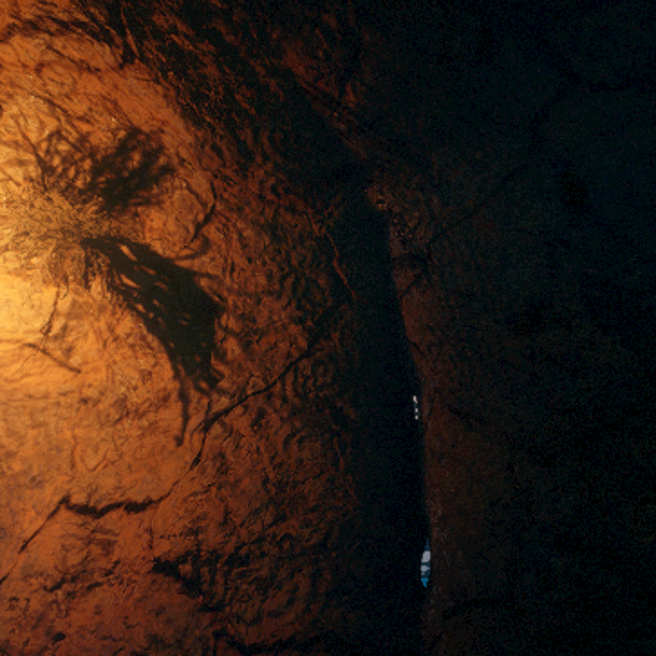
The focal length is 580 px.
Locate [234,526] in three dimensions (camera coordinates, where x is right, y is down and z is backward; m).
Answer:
(-0.69, 1.48, -4.21)

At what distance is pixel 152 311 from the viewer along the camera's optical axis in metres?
5.75

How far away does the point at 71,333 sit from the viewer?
617 cm

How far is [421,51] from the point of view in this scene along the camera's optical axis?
159 inches

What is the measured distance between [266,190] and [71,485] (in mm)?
3270

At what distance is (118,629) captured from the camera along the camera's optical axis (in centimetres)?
433

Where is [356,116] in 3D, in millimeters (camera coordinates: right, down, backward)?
(219, -1561, -4389)

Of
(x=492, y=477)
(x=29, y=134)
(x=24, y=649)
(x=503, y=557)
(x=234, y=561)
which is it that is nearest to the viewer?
(x=503, y=557)

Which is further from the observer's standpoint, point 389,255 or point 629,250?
point 389,255

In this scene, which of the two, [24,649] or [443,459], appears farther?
[24,649]

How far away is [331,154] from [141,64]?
60.3 inches

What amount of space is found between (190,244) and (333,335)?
168 centimetres

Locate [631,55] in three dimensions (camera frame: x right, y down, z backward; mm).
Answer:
(2157, -1924, -4192)

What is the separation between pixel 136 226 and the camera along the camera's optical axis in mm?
5638

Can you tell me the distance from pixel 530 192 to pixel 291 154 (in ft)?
6.14

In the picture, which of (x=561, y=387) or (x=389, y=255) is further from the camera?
(x=389, y=255)

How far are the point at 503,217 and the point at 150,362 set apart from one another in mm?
3558

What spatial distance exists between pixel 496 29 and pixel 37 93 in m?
3.53

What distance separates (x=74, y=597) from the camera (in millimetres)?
4675

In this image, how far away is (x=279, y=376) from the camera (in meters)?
4.94

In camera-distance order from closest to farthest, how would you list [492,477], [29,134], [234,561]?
[492,477] < [234,561] < [29,134]

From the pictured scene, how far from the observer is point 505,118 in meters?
4.48

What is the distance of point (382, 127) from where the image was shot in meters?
4.44
